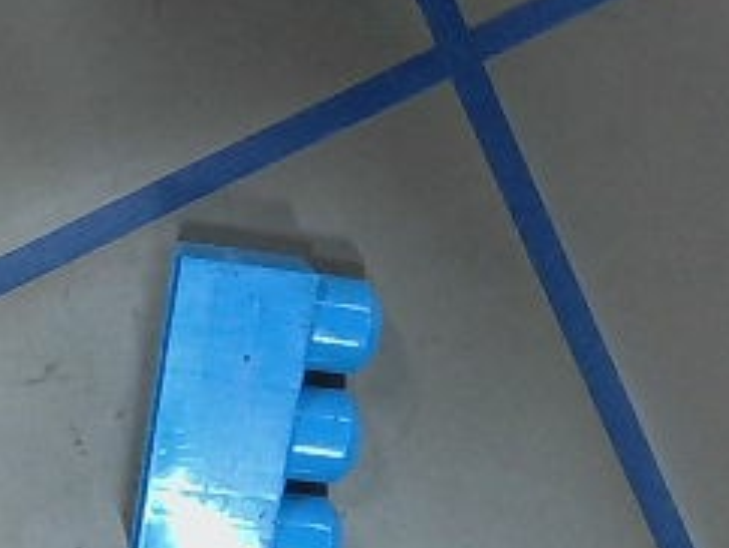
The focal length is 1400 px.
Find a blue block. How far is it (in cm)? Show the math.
Position in the image: (254, 320)
Edges: (151, 415), (357, 445)
Size in pixels = sqrt((357 - 151)^2 + (445 - 415)^2) = 208 px
True size: about 5.8 cm
Depth = focal length * true size / size in pixels = 1400 * 5.8 / 208 = 39.0 cm
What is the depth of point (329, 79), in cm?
39.5
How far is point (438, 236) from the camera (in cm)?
40.4
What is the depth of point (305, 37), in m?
0.39
